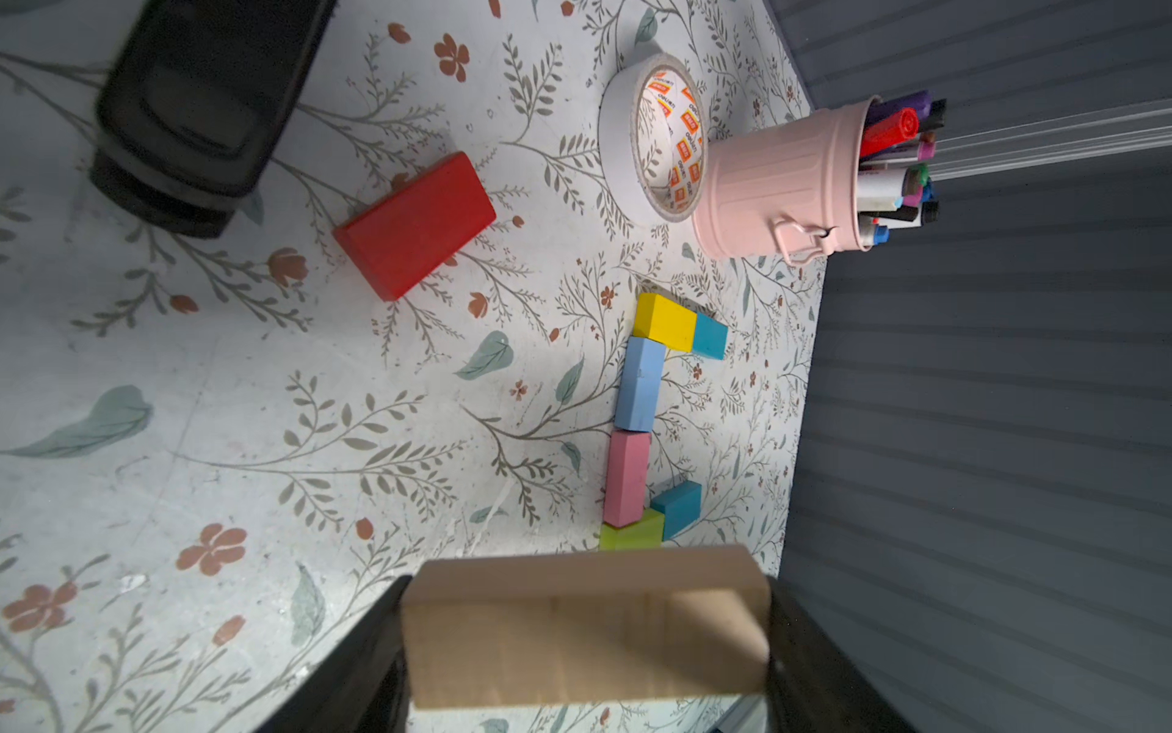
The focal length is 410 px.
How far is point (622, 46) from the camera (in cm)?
25.4
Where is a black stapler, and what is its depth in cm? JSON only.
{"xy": [203, 101], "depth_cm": 9.3}
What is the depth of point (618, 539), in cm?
28.3
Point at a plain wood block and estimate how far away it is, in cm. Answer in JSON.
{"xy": [583, 627], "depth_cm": 7.9}
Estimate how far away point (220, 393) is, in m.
0.134
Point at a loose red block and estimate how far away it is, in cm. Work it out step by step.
Pixel: (415, 226)
Opposite edges: (359, 269), (482, 184)
Apparent span = sqrt((482 - 359)^2 + (269 - 184)^2) = 150 px
Actual span ≈ 6.1 cm
Depth = focal length * actual span / apparent span = 410 * 6.1 / 150 = 16.7 cm
